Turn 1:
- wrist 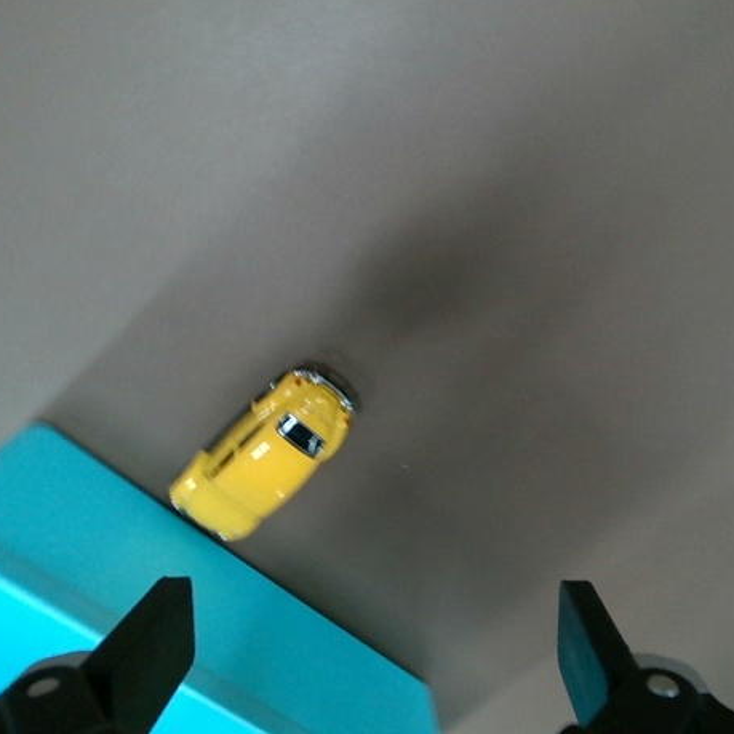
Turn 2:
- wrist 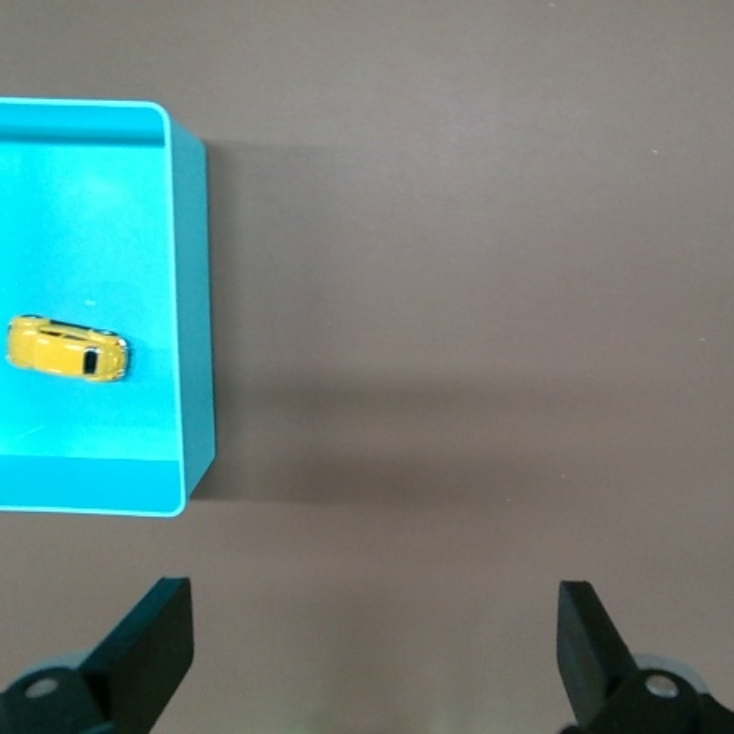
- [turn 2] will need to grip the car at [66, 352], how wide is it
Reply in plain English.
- That'd be about 4.7 cm.
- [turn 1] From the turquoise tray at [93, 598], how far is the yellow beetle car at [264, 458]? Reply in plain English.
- Just about 9.3 cm.
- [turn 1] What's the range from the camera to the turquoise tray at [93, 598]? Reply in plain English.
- Roughly 26.3 cm from the viewpoint.
